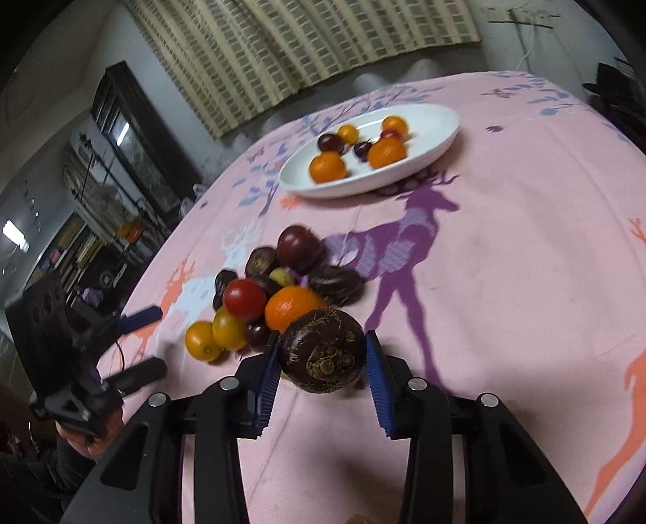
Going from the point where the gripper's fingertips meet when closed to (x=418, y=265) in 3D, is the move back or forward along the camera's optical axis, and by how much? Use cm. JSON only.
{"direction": "forward", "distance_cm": 3.3}

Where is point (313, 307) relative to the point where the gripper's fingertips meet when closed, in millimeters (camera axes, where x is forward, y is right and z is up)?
(19, -8, 16)

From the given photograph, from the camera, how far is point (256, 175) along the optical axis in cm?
49.1

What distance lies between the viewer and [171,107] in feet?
3.621

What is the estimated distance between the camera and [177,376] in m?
0.210

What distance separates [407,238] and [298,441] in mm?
160

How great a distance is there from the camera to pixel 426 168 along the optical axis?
0.234 metres

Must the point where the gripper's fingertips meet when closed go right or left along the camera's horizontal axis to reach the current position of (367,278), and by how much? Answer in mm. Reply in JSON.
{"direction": "right", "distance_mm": 30}

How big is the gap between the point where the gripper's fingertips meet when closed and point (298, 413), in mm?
52

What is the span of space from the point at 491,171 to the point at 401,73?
0.942m

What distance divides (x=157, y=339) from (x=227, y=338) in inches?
7.37

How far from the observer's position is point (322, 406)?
0.133 metres

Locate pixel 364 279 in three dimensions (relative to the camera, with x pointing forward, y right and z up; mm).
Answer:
(182, 29, -3)

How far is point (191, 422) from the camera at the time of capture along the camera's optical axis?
61 mm

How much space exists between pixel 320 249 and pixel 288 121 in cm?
117.0

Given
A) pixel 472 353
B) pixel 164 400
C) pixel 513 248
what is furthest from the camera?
pixel 513 248

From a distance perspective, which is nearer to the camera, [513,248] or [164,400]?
[164,400]

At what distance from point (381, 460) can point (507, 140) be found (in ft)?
1.069

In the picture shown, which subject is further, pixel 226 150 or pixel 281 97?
pixel 226 150

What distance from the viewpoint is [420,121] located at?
0.296 meters

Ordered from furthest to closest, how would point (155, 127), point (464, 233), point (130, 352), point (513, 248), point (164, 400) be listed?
point (155, 127), point (130, 352), point (464, 233), point (513, 248), point (164, 400)

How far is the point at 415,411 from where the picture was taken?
0.069 meters

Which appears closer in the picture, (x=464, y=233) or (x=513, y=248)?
(x=513, y=248)

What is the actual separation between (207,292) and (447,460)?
0.298 metres

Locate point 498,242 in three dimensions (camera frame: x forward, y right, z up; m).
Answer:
(0.141, 0.121, 0.022)

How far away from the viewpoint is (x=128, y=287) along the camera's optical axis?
284.8 cm

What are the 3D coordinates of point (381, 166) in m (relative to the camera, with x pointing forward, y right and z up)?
(0.231, 0.057, 0.110)
